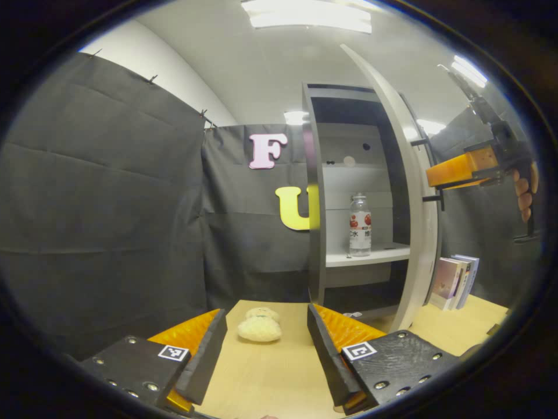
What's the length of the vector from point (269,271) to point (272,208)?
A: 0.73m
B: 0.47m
B
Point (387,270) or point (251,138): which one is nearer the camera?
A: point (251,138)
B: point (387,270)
B
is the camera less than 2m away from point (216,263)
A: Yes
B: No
A
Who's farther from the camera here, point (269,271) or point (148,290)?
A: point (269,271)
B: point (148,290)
A
